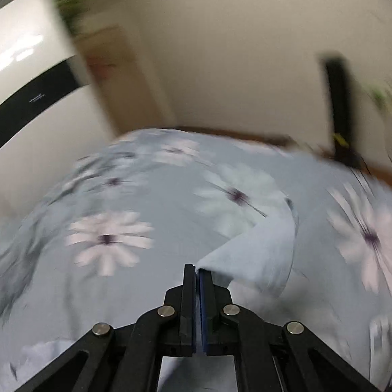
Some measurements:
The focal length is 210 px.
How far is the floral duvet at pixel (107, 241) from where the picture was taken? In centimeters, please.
approximately 44.3 cm
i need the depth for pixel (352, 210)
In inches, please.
approximately 10.9 in
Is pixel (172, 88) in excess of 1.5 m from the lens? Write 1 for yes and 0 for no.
1
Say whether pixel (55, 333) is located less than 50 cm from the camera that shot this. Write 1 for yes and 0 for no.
1
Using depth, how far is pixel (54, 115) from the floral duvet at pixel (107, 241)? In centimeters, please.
approximately 130.6 cm
